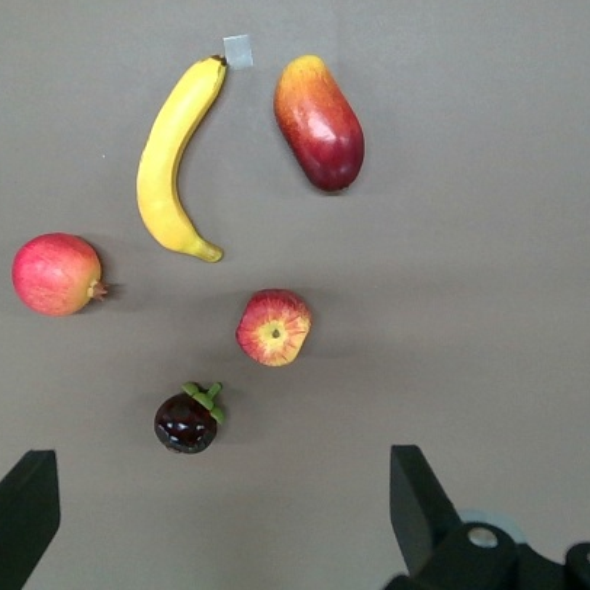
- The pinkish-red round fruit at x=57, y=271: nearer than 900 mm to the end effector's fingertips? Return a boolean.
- True
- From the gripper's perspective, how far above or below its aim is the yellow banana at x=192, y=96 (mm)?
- Moving 166 mm up aligns it.
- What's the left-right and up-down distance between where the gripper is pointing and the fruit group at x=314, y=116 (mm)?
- It needs 53 mm right and 145 mm up.
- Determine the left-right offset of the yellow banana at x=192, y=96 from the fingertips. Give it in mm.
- Best guess: 53 mm left.
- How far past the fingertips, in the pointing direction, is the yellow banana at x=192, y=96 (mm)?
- 353 mm forward.
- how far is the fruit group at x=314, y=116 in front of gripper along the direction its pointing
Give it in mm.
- Approximately 328 mm.
